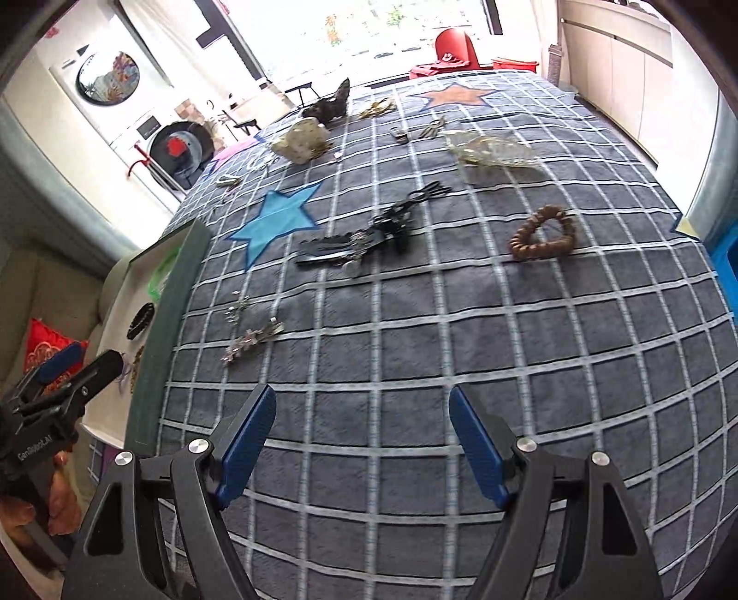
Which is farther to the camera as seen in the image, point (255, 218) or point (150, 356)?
point (255, 218)

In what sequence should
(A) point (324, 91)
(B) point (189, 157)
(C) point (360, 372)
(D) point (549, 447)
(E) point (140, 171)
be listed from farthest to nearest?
(A) point (324, 91) > (B) point (189, 157) > (E) point (140, 171) > (C) point (360, 372) > (D) point (549, 447)

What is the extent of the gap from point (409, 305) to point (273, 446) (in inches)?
5.04

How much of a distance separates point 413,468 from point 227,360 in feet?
0.54

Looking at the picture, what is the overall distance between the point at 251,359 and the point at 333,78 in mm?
2213

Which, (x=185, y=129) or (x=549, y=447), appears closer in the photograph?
(x=549, y=447)

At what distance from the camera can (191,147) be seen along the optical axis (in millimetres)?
1373

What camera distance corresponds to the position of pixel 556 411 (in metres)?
0.12

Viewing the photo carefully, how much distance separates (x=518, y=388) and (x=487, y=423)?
0.228ft

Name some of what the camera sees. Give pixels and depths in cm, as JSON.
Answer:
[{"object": "checked cloth", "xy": [415, 323], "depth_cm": 17.4}]

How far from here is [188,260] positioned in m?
0.29

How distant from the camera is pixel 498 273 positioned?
0.17m

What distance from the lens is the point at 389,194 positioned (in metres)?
0.24

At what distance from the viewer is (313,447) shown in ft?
0.52

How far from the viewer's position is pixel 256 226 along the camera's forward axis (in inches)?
11.69

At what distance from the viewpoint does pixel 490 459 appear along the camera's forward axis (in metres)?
0.07

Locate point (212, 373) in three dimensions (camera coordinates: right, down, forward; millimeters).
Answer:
(-126, 49, 215)

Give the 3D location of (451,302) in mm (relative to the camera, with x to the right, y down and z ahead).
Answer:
(57, -8, 172)
